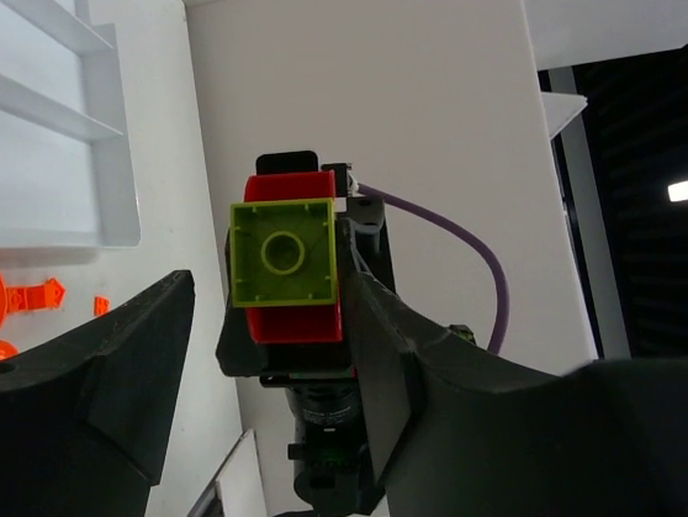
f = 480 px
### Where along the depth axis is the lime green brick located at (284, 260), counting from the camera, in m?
around 0.16 m

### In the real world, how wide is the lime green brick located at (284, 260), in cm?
around 3 cm

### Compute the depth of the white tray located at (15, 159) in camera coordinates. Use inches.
around 13 in

